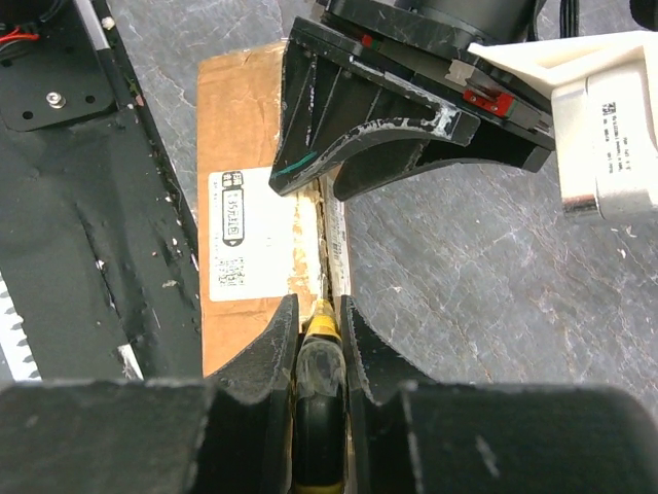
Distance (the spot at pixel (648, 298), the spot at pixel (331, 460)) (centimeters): 42.0
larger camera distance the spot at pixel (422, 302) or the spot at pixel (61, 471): spot at pixel (422, 302)
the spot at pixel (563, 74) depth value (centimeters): 11.5
